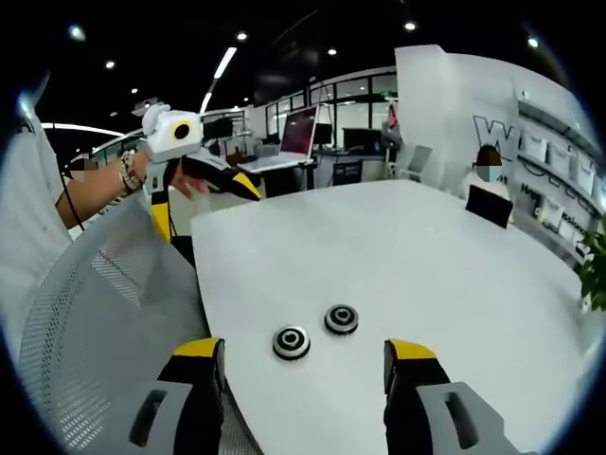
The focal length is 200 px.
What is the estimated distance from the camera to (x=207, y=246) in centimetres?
41.8

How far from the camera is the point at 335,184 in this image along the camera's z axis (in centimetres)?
219.7

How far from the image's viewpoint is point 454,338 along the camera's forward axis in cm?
20.3

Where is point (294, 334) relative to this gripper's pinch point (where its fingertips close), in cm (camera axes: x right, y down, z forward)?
(-1.6, 4.5, 9.3)

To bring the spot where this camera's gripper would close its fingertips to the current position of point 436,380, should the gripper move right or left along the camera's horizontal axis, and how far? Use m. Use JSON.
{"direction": "right", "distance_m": 0.049}

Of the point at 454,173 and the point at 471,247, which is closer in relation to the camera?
the point at 471,247

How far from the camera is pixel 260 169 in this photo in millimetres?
698

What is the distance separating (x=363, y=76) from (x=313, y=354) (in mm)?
4042

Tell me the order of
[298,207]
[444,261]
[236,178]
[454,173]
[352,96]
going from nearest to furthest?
[236,178]
[444,261]
[298,207]
[454,173]
[352,96]

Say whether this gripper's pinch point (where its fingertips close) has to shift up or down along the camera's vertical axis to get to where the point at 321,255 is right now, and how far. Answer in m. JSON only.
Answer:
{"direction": "up", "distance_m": 0.037}

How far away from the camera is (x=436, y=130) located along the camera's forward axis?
1656 mm

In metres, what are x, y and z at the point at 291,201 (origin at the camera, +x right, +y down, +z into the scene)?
(-0.047, -0.142, 0.678)

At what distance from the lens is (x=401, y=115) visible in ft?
6.144

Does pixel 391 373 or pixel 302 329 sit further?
pixel 302 329

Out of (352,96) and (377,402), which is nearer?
(377,402)

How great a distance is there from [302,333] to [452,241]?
1.556 feet

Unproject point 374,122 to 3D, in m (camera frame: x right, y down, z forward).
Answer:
(1.228, -2.119, 2.926)

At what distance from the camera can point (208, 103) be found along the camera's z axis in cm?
354.3

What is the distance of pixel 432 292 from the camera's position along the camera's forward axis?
11.40 inches

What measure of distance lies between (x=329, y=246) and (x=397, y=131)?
92.82 inches

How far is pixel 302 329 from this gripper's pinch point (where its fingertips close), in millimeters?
109

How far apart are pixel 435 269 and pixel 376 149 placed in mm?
2384

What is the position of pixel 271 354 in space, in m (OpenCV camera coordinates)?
(-0.040, 0.133, 0.210)

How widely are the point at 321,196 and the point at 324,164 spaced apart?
1561 millimetres

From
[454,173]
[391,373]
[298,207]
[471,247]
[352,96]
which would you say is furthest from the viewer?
[352,96]

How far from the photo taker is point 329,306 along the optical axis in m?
0.279

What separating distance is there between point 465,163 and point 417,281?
227.2 cm
